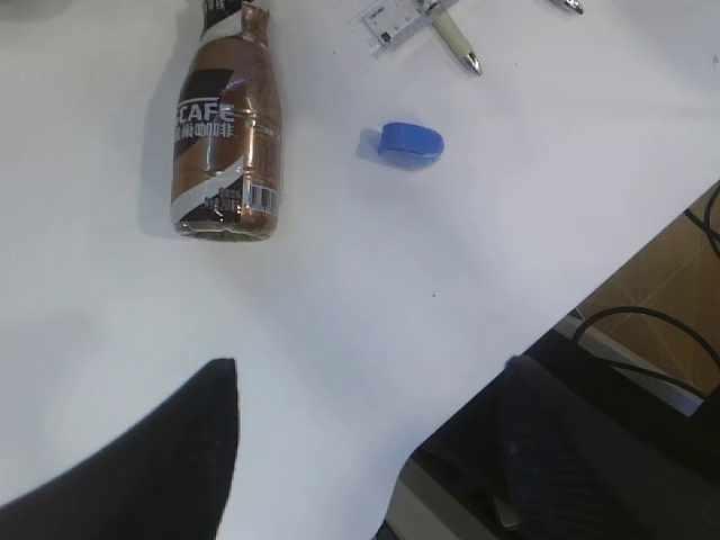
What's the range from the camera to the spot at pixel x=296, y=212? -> It's 35.4 cm away.
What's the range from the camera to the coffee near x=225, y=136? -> It's 29.1 cm away.
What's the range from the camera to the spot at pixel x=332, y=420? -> It's 35.0 cm away.
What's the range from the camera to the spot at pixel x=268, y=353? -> It's 34.5 cm away.
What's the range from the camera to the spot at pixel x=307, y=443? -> It's 34.6 cm away.
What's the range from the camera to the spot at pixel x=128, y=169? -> It's 33.6 cm away.
